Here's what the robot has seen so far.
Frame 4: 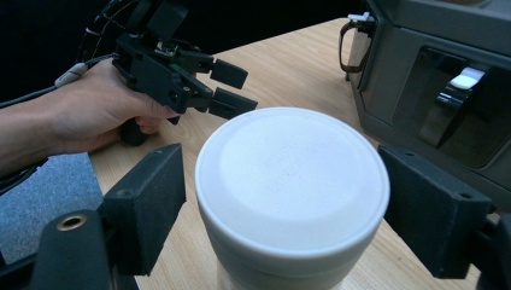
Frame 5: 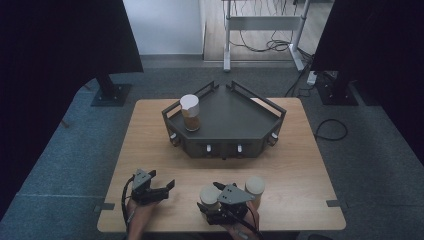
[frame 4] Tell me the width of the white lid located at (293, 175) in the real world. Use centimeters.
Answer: 4.2
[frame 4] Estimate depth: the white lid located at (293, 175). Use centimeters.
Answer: 5.3
